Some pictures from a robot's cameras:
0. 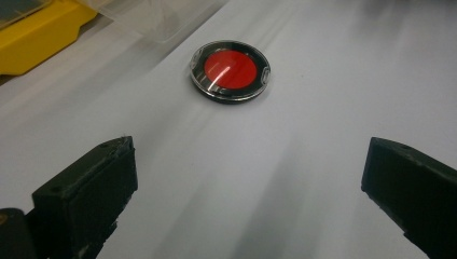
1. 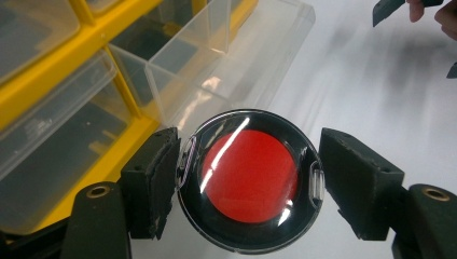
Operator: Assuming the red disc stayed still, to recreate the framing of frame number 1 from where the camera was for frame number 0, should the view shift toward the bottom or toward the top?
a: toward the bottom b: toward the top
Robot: b
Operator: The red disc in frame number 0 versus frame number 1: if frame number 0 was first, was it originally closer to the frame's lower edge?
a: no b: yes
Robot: a
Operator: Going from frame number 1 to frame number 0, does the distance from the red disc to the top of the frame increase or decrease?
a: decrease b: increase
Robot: a
